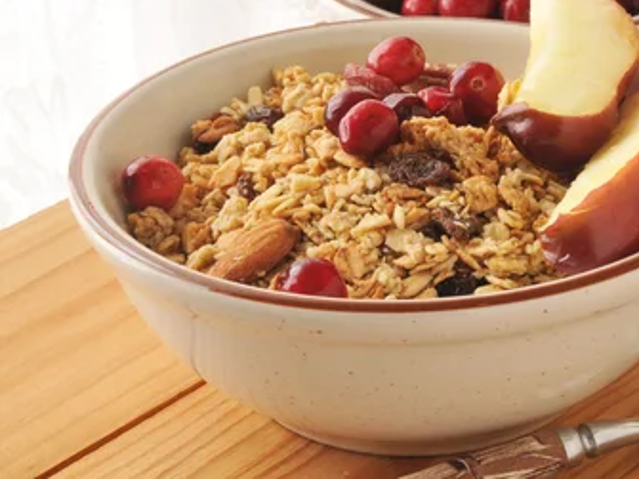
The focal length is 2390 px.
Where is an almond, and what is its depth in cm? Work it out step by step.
Location: (254, 249)
Edge pixels: (206, 271), (296, 228)
Apparent span = sqrt((296 - 206)^2 + (271 - 228)^2) = 100 px
Actual span: about 2.3 cm
Depth = focal length * actual span / apparent span = 2390 * 2.3 / 100 = 55.0 cm
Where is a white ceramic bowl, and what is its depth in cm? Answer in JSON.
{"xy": [386, 340], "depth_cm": 50.6}
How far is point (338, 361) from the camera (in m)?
0.512
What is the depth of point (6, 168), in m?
1.010
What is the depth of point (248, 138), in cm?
59.5
